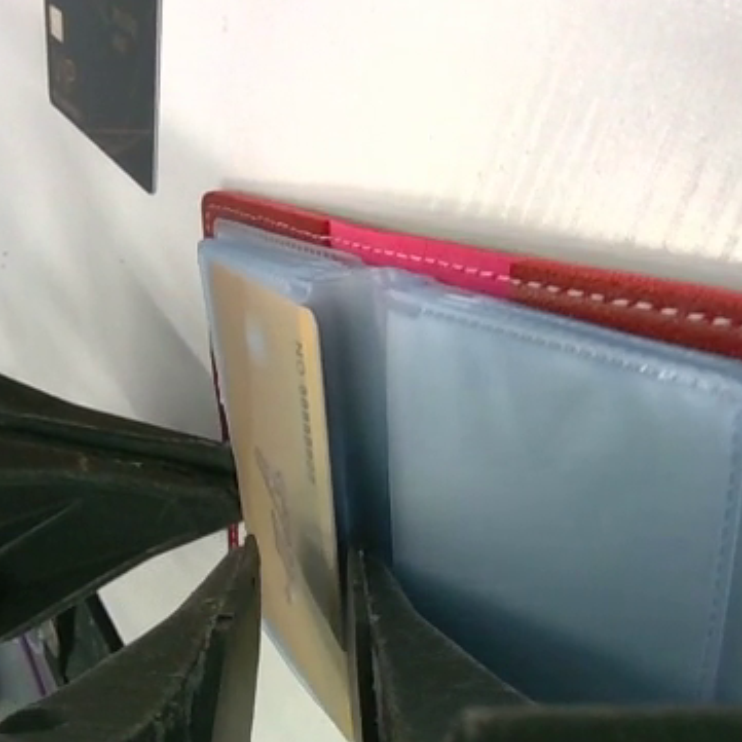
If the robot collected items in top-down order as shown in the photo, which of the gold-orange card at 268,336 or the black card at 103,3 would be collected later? the gold-orange card
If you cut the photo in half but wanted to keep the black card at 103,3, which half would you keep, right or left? left
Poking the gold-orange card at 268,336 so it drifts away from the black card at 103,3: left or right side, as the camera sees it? left
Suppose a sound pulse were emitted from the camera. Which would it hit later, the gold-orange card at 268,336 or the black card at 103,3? the black card
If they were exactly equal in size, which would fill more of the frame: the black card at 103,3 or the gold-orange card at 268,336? the gold-orange card
